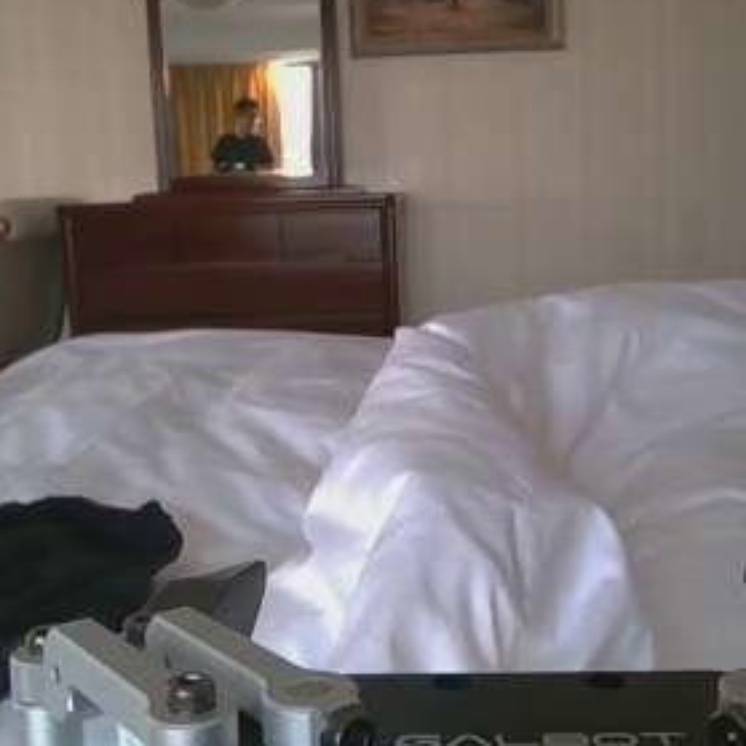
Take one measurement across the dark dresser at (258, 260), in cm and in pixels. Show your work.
Actual span: about 111.5 cm
Edge pixels: (68, 260), (397, 260)
Span in pixels = 397 - 68 = 329 px
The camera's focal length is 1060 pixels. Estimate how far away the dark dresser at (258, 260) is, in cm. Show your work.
Distance = focal length * actual span / span in pixels = 1060 * 111.5 / 329 = 359.2 cm
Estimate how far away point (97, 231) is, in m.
3.555
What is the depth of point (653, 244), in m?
3.982
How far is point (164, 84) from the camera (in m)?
3.894
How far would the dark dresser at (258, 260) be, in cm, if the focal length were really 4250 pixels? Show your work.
Distance = focal length * actual span / span in pixels = 4250 * 111.5 / 329 = 1440.3 cm
